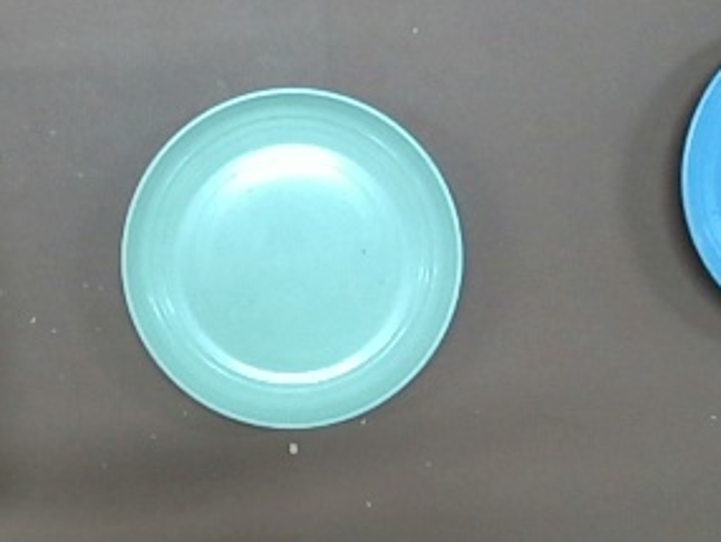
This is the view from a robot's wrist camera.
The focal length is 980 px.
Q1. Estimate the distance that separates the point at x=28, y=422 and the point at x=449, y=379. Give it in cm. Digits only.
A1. 26.0

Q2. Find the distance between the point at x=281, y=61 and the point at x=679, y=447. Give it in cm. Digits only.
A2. 33.8

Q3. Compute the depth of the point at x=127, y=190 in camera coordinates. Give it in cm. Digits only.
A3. 58.0

